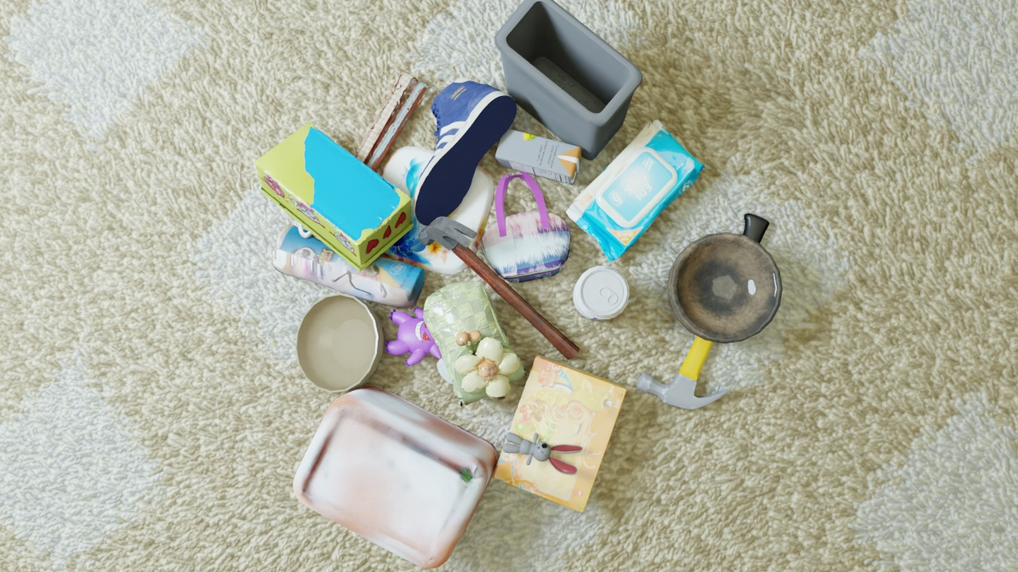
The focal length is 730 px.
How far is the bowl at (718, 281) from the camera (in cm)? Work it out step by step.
Edges: (667, 287), (781, 287)
Real size across the view ≈ 16.9 cm
Size in pixels = 781 − 667 = 114 px
Distance = focal length × real size / size in pixels = 730 × 16.9 / 114 = 108.2 cm
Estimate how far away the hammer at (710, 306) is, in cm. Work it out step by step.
Edges: (760, 217), (667, 403)
Real size across the view ≈ 32.3 cm
Size in pixels = √((760 − 667)² + (403 − 217)²) = 208 px
Distance = focal length × real size / size in pixels = 730 × 32.3 / 208 = 113.4 cm
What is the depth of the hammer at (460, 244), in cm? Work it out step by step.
Edges: (425, 226), (578, 349)
Real size across the view ≈ 29.8 cm
Size in pixels = √((578 − 425)² + (349 − 226)²) = 196 px
Distance = focal length × real size / size in pixels = 730 × 29.8 / 196 = 111.0 cm
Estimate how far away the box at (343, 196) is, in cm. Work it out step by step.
Edges: (271, 148), (396, 241)
Real size across the view ≈ 23.7 cm
Size in pixels = √((396 − 271)² + (241 − 148)²) = 156 px
Distance = focal length × real size / size in pixels = 730 × 23.7 / 156 = 110.9 cm
